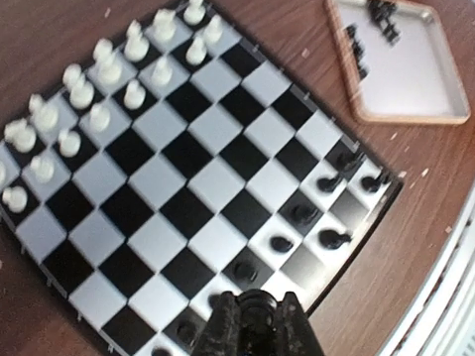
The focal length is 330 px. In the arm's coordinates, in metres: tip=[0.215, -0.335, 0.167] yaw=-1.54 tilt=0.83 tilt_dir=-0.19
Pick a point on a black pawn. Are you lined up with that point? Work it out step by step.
Black pawn: pixel (332, 240)
Where the gripper would land, going straight down: (258, 306)
Gap right in the image ≈ 0.095 m
Gap up in the image ≈ 0.029 m
Image right, in the arm's axes = (cos(yaw), sin(yaw)) = (cos(-1.54), sin(-1.54)) = (0.031, -1.000)
Image up, in the arm's axes = (-sin(yaw), cos(yaw)) = (1.000, 0.031)
Move = gap right × image right + gap up × image up = 0.095 × (0.031, -1.000) + 0.029 × (1.000, 0.031) = (0.032, -0.094) m
Target = tip + move = (0.215, -0.335) + (0.032, -0.094) = (0.247, -0.429) m
Distance to move = √(0.032² + (-0.094)²) = 0.099 m
Lined up (within 0.02 m)? 0.099 ≥ 0.02, so no
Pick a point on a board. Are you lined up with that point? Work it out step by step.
Board: pixel (172, 197)
Where the gripper would land, going straight down: (258, 306)
Gap right in the image ≈ -0.031 m
Gap up in the image ≈ 0.058 m
Image right, in the arm's axes = (cos(yaw), sin(yaw)) = (cos(-1.54), sin(-1.54)) = (0.031, -1.000)
Image up, in the arm's axes = (-sin(yaw), cos(yaw)) = (1.000, 0.031)
Move = gap right × image right + gap up × image up = -0.031 × (0.031, -1.000) + 0.058 × (1.000, 0.031) = (0.057, 0.033) m
Target = tip + move = (0.215, -0.335) + (0.057, 0.033) = (0.272, -0.302) m
Distance to move = √(0.057² + 0.033²) = 0.066 m
Lined up (within 0.02 m)? 0.066 ≥ 0.02, so no
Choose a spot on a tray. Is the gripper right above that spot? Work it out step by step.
Tray: pixel (412, 84)
Where the gripper would land, going straight down: (258, 306)
Gap right in the image ≈ 0.222 m
Gap up in the image ≈ 0.202 m
Image right, in the arm's axes = (cos(yaw), sin(yaw)) = (cos(-1.54), sin(-1.54)) = (0.031, -1.000)
Image up, in the arm's axes = (-sin(yaw), cos(yaw)) = (1.000, 0.031)
Move = gap right × image right + gap up × image up = 0.222 × (0.031, -1.000) + 0.202 × (1.000, 0.031) = (0.209, -0.216) m
Target = tip + move = (0.215, -0.335) + (0.209, -0.216) = (0.424, -0.551) m
Distance to move = √(0.209² + (-0.216)²) = 0.301 m
Lined up (within 0.02 m)? 0.301 ≥ 0.02, so no
